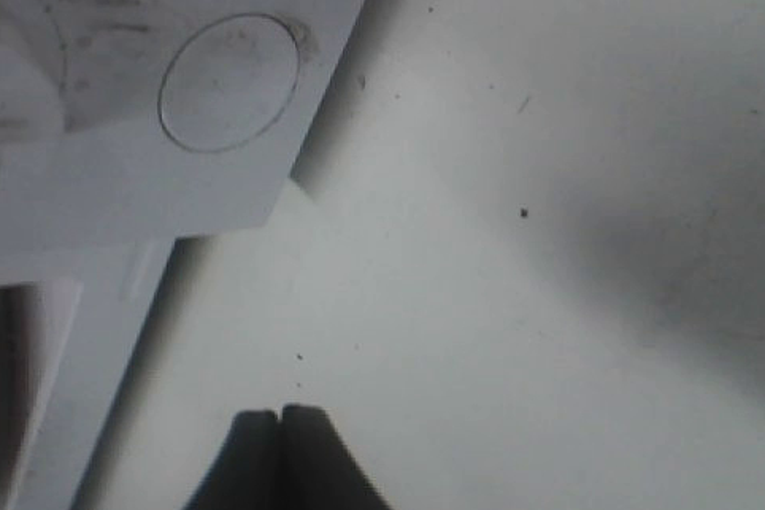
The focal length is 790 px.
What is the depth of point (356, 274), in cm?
21.8
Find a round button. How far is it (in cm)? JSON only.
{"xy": [230, 81], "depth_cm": 17.3}
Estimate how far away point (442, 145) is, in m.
0.189
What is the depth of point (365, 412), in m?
0.220
